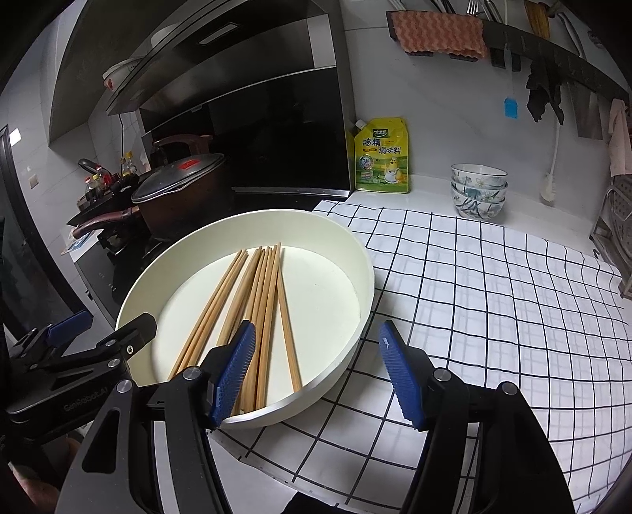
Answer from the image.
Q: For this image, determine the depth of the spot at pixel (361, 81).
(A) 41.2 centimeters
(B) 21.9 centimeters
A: A
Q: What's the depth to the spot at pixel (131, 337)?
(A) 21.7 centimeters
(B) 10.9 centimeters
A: B
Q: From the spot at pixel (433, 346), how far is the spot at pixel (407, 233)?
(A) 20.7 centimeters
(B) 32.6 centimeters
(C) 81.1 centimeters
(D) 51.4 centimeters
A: A
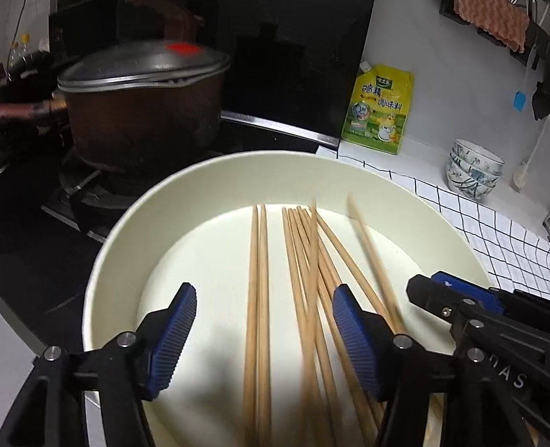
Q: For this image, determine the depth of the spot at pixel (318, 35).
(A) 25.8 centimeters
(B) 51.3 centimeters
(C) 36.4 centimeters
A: C
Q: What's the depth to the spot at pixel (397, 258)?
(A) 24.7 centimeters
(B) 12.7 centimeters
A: A
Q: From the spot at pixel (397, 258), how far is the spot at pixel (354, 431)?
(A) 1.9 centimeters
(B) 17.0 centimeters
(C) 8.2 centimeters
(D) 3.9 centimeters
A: B
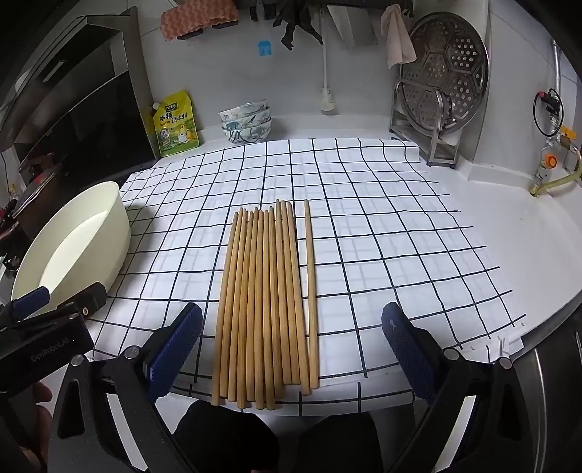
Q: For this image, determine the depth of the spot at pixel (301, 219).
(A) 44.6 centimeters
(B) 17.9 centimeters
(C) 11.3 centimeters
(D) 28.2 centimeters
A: D
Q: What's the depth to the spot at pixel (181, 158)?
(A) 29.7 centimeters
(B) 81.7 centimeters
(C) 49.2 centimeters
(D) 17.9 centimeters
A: C
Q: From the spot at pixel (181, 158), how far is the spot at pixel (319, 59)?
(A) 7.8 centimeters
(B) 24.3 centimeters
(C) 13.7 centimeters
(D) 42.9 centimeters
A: D
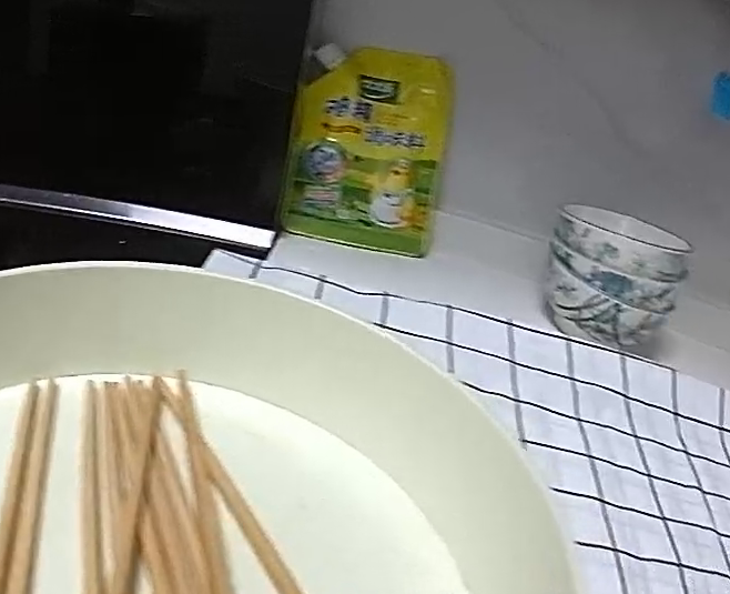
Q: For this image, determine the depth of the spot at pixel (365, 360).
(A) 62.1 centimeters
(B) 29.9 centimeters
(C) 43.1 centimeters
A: B
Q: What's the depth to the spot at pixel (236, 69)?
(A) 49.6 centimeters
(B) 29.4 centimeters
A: A
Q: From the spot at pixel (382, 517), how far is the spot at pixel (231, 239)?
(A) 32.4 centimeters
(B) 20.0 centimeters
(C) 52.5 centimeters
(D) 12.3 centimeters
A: A
